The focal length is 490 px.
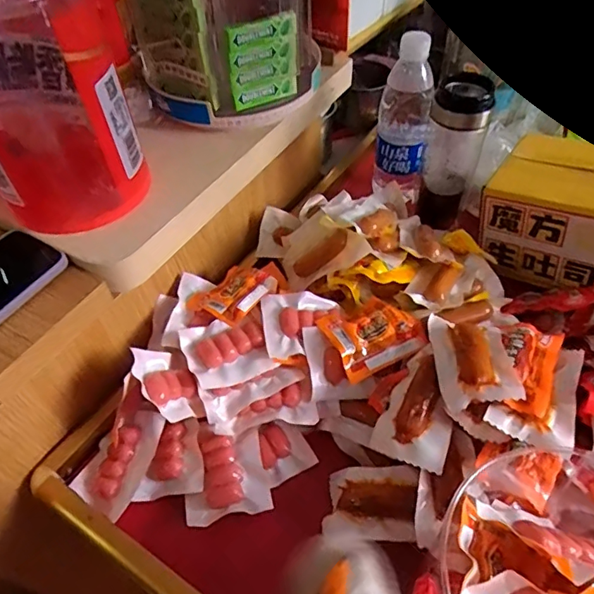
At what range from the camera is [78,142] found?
523mm

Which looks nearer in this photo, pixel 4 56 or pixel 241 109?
pixel 4 56

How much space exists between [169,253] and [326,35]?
0.374 meters

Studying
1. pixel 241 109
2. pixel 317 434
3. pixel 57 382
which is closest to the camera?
pixel 57 382

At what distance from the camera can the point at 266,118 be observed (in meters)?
0.558

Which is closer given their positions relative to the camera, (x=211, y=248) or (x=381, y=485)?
(x=381, y=485)

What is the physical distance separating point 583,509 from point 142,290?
0.412 m

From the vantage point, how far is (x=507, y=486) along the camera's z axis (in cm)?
35.4

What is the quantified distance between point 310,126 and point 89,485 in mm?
488

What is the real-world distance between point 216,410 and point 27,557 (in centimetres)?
23.1

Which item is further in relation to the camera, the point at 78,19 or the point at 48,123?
the point at 48,123

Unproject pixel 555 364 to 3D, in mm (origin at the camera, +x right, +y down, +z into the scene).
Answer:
(214, 56, 408)

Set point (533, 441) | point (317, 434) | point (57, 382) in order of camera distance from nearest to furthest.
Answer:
1. point (533, 441)
2. point (57, 382)
3. point (317, 434)

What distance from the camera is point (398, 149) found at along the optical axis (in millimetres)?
624

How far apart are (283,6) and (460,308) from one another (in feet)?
1.157

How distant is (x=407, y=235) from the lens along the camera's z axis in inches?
21.83

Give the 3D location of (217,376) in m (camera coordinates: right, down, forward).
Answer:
(-0.071, 0.071, 0.438)

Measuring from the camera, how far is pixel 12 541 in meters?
0.448

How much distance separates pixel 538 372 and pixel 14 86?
539 mm

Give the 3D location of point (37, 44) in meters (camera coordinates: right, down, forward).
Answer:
(-0.243, -0.235, 0.462)

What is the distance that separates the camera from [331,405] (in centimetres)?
45.5

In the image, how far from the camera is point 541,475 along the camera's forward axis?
361 millimetres

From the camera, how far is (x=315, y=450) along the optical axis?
455 mm
